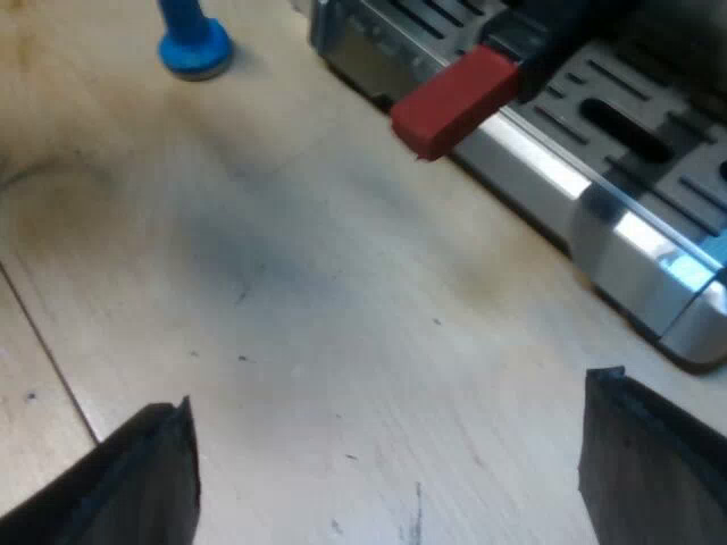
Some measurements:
Need the camera-distance difference: the blue tamper seen at (x=191, y=41) minus point (x=552, y=421). In centimetres, please.
Answer: around 12.9 centimetres
Point (x=51, y=277) closer than 18 centimetres to the lens? Reply YES or NO.
Answer: NO
Taking depth into account, what's the distance between point (x=51, y=277) and point (x=552, y=421) (centimetres)?
Answer: around 28.8 centimetres
Depth of point (x=364, y=286) from the viewer (centimetres)?
Answer: around 38.7 centimetres
From where this photo was taken, how far away is point (x=105, y=434) (centimetres)?
Answer: around 35.1 centimetres
Estimate depth: point (x=277, y=237). In centimetres, please.
Answer: around 40.8 centimetres
How far does the camera sit from point (x=16, y=421) (centimetres)?
Answer: around 35.6 centimetres
